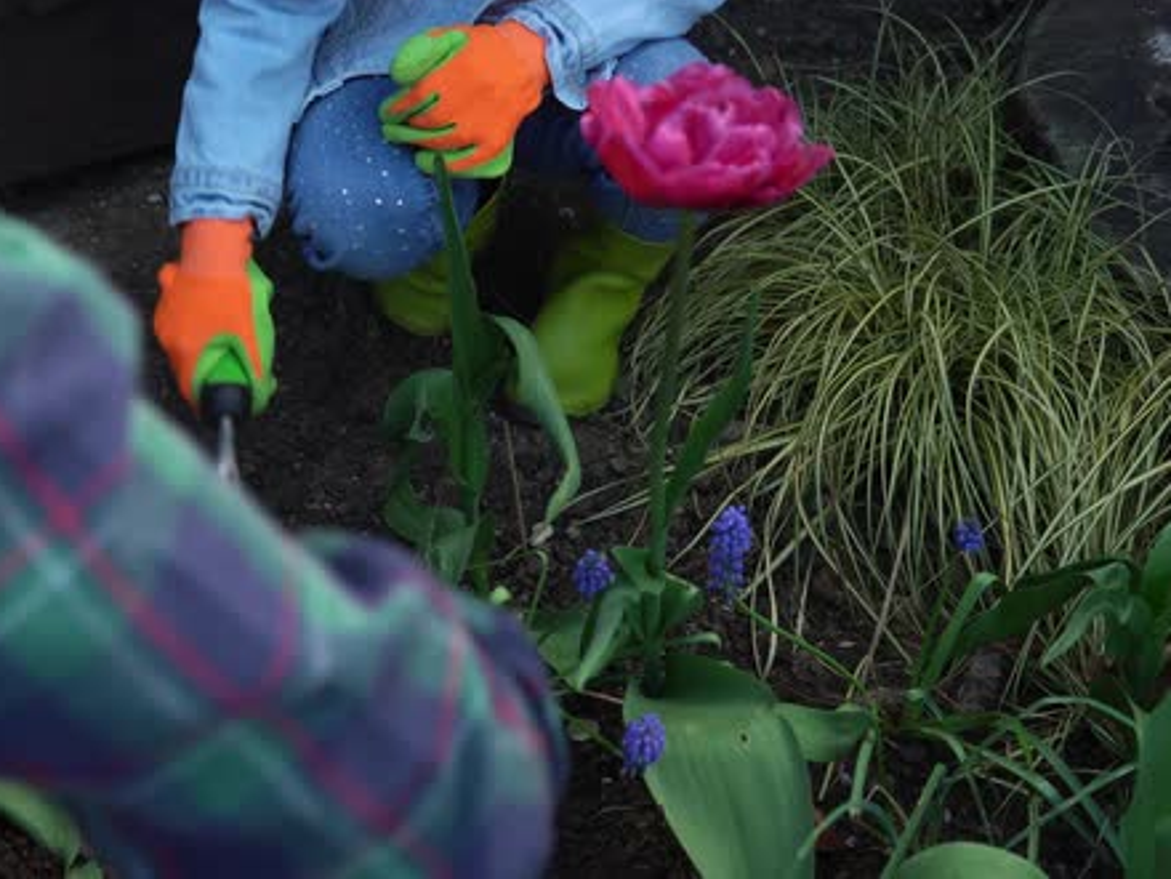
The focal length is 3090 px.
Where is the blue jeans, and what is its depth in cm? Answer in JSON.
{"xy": [400, 203], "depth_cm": 252.7}
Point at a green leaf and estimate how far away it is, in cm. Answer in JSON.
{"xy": [464, 302], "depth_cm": 216.1}
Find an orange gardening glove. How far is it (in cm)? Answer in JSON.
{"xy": [216, 312], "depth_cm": 233.8}
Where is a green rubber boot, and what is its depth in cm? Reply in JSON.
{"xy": [594, 312], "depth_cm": 264.1}
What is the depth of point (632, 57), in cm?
254.8
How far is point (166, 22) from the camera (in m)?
2.877
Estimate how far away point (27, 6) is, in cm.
280.7
